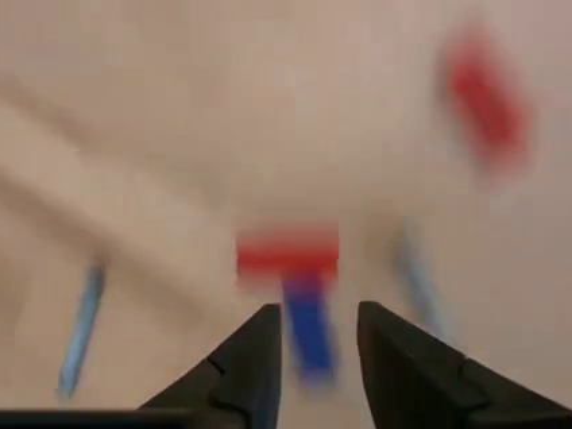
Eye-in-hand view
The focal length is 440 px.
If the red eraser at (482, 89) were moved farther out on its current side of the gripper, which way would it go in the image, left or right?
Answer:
right
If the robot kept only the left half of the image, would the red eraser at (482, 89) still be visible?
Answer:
no
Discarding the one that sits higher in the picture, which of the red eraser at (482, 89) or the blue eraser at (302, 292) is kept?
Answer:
the blue eraser
